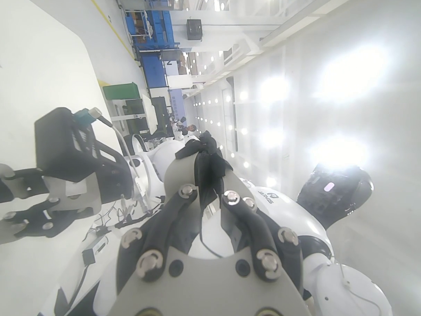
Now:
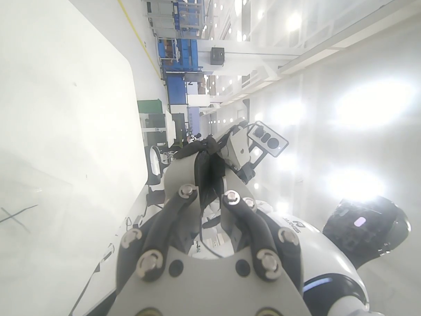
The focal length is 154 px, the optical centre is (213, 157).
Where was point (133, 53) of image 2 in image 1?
[97, 30]
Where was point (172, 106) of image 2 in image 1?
[151, 90]
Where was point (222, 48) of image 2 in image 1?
[198, 20]
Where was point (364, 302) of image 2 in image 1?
[329, 257]
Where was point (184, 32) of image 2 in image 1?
[154, 2]
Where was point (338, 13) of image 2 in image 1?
out of view
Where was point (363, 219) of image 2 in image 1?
[332, 184]
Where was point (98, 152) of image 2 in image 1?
hidden
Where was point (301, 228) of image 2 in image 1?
[274, 199]
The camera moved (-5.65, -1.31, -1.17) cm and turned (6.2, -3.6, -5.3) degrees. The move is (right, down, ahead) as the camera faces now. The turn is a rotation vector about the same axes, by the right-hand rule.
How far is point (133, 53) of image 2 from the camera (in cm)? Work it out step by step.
Match in image 1: (97, 30)
Lens distortion: small
With the camera's turn undone = (97, 30) rotated by (-6.2, 3.6, 5.3) degrees = (130, 52)
Disparity in x = 130 - 133 = -3 px, too small to triangulate
Depth ~ 277.3 cm
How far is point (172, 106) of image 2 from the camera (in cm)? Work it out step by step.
Match in image 1: (151, 90)
Lens distortion: small
With the camera's turn undone = (151, 90) rotated by (-6.2, 3.6, 5.3) degrees = (169, 106)
Disparity in x = 169 - 172 = -3 px, too small to triangulate
Depth ~ 600.4 cm
